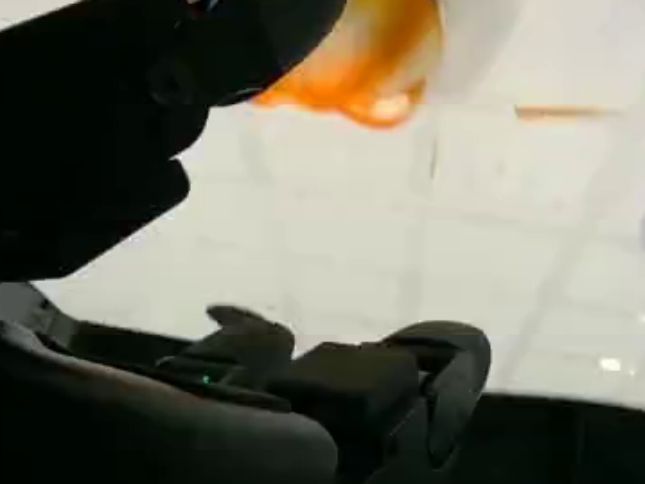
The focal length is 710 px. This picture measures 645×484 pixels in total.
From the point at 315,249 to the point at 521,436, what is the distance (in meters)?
0.53

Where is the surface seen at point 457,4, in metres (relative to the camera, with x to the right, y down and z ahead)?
(0.049, -0.087, 0.261)

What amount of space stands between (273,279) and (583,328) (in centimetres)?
21.5

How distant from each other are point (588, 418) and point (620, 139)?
2.169 ft

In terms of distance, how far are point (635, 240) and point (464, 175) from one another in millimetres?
99

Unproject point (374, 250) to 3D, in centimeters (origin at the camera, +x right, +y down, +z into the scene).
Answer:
(3.2, 0.6, 43.6)

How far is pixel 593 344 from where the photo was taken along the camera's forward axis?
480 mm

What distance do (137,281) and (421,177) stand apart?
0.29m

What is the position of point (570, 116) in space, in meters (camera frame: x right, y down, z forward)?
(0.104, -0.053, 0.295)

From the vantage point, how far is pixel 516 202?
357 mm

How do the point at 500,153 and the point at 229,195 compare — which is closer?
the point at 500,153

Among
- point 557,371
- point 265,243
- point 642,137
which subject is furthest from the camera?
point 557,371

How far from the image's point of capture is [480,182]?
350 mm

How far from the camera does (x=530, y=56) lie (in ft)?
0.90

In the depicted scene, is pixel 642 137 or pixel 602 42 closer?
pixel 602 42

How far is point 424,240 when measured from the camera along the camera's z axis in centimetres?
40.9

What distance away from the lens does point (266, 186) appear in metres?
0.40

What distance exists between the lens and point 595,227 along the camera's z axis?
36.0 centimetres

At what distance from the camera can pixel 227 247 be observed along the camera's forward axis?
1.563ft

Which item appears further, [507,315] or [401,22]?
[507,315]

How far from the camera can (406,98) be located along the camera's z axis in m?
0.27

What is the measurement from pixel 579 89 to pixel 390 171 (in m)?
0.11

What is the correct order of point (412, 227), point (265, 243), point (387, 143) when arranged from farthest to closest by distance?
point (265, 243), point (412, 227), point (387, 143)
